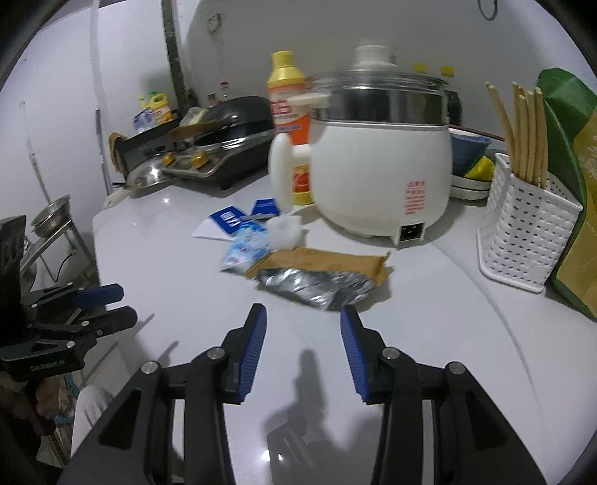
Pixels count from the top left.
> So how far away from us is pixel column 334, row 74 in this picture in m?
0.165
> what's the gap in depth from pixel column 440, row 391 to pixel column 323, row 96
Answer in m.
0.122
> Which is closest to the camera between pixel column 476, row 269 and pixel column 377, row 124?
pixel column 377, row 124
